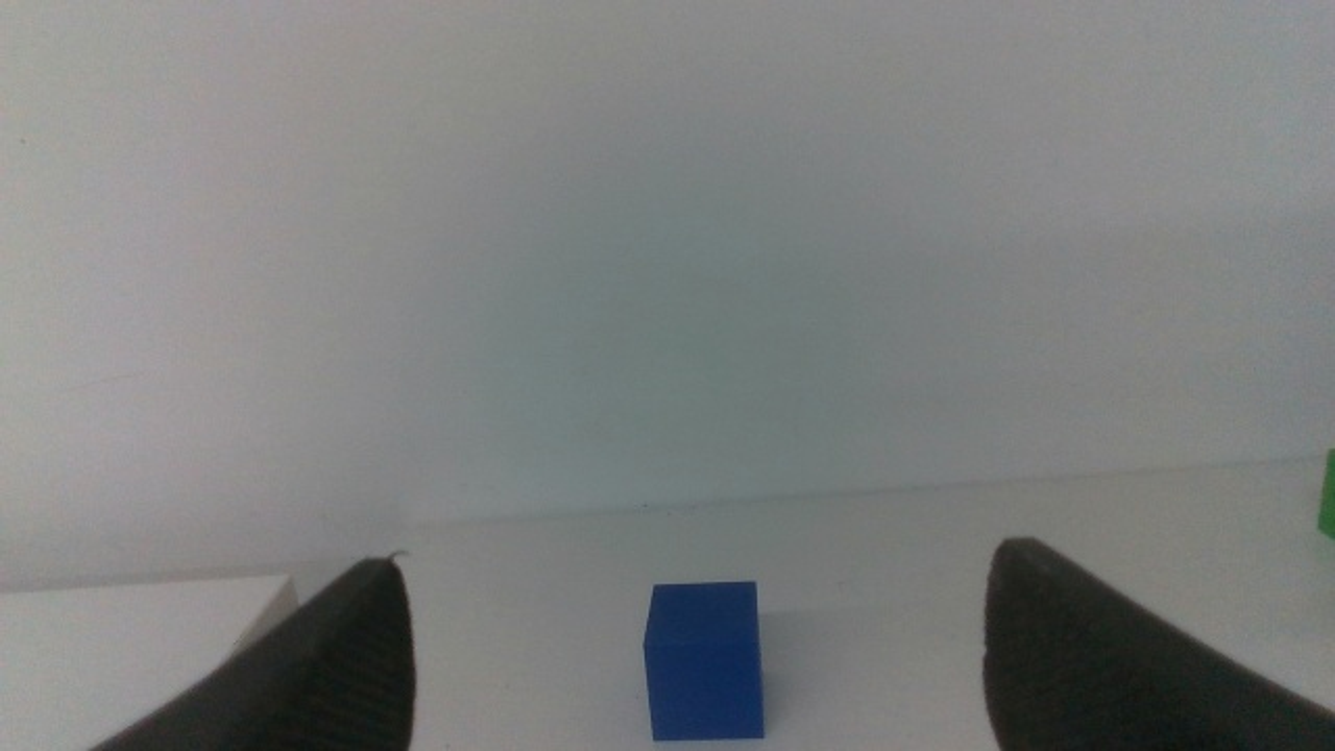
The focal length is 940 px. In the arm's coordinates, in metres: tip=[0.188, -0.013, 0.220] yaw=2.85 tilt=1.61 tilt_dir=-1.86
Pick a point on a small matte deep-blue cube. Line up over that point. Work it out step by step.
Small matte deep-blue cube: pixel (701, 633)
Spot straight below the gripper: below the picture
Gap right in the picture ≈ 0.003 m
Gap up in the picture ≈ 0.256 m
Picture right, in the arm's axes = (cos(yaw), sin(yaw)) = (cos(2.85), sin(2.85)) = (-0.958, 0.287)
Picture up, in the arm's axes = (-sin(yaw), cos(yaw)) = (-0.287, -0.958)
Move = gap right × picture right + gap up × picture up = 0.003 × (-0.958, 0.287) + 0.256 × (-0.287, -0.958) = (-0.076, -0.244) m
New position = tip + move = (0.188, -0.013) + (-0.076, -0.244) = (0.112, -0.257) m
Distance to move = √((-0.076)² + (-0.244)²) = 0.256 m
Lined up already (within 0.02 m)? 0.256 ≥ 0.02, so no
